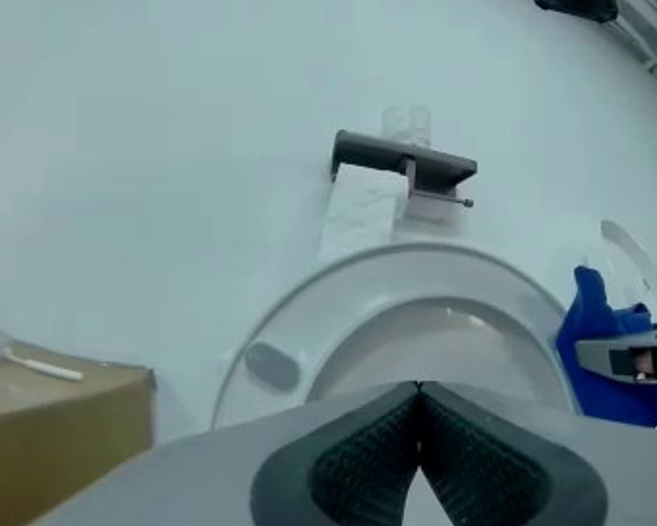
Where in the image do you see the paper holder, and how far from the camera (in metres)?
[400, 159], 0.544 metres

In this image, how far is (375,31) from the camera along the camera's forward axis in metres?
0.75

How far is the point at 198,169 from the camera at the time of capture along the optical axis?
58.5 cm

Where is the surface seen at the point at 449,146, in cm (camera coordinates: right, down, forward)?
(29.7, -30.2, 66.1)

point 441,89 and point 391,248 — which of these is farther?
point 441,89

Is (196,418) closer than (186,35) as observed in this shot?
Yes

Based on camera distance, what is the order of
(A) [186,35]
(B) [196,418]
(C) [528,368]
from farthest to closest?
(A) [186,35] > (B) [196,418] > (C) [528,368]

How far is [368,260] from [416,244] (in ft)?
0.16

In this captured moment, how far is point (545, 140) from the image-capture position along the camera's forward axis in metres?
0.72

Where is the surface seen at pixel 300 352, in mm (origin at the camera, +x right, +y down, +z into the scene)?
(-23, 68, 225)

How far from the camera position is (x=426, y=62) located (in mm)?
736

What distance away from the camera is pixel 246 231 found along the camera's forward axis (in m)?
0.56

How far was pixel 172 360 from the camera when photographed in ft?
1.64

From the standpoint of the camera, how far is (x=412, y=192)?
540 mm

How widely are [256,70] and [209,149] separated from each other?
10.01 inches

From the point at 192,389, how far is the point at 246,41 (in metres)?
0.82

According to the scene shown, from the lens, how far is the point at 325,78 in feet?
2.21

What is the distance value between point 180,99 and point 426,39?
759 millimetres
